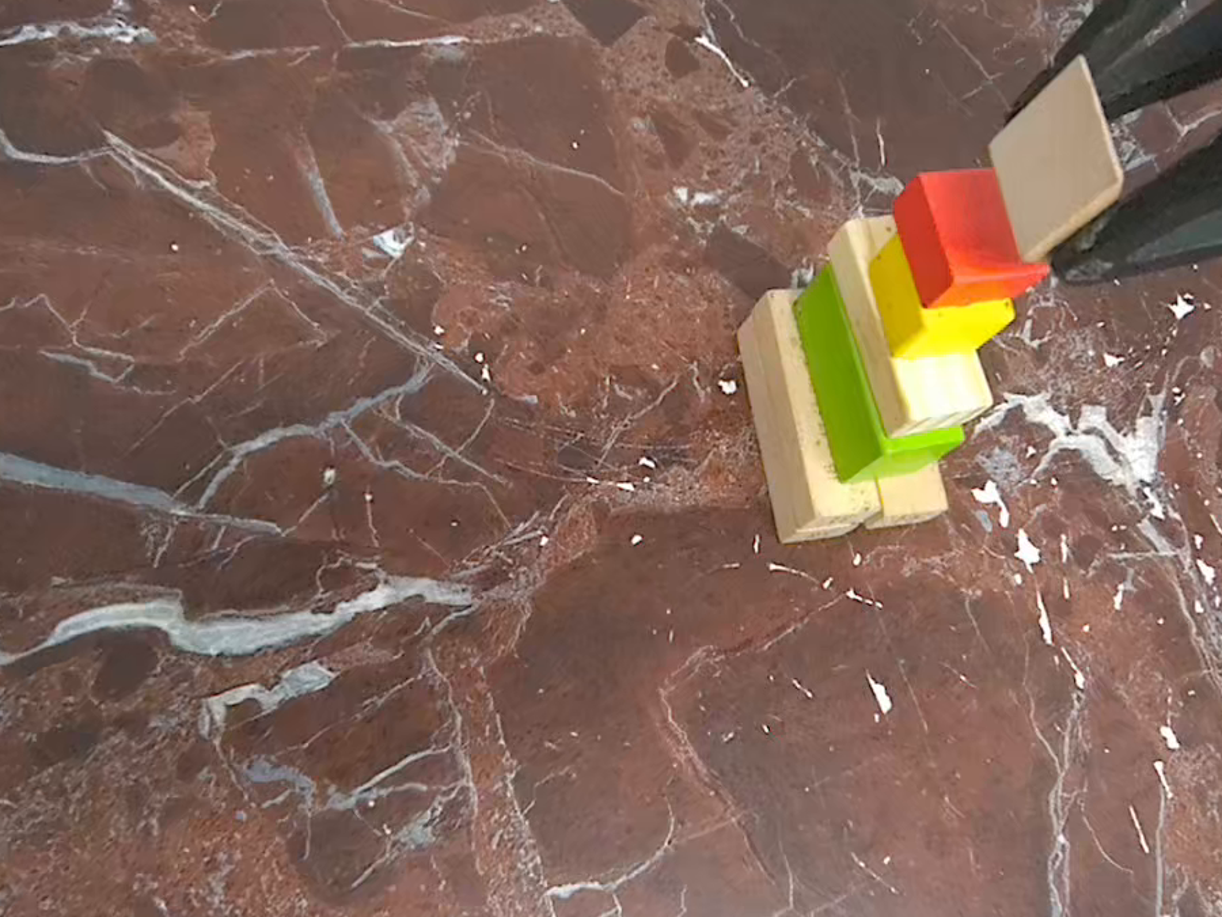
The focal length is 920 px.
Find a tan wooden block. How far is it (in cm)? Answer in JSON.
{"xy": [1058, 159], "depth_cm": 19.8}
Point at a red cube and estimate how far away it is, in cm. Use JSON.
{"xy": [959, 231], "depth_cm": 23.3}
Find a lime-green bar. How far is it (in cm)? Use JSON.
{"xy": [847, 390], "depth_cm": 28.4}
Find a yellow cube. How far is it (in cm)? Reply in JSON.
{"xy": [903, 307], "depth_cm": 25.2}
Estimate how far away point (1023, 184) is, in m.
0.206
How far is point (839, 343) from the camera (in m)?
0.284
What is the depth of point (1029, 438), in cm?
35.8
